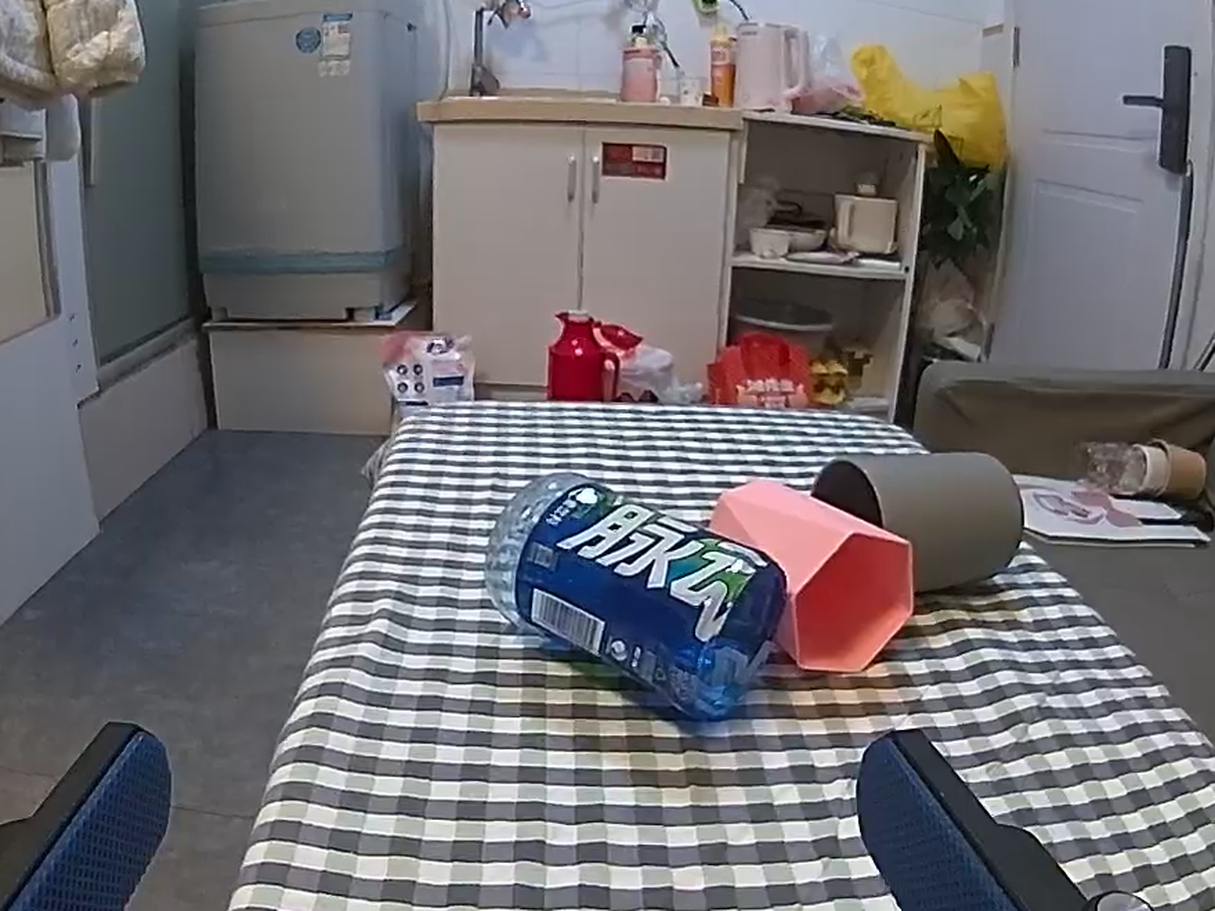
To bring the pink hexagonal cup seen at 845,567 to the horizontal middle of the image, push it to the left.
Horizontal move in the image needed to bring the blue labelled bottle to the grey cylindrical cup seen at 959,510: right.
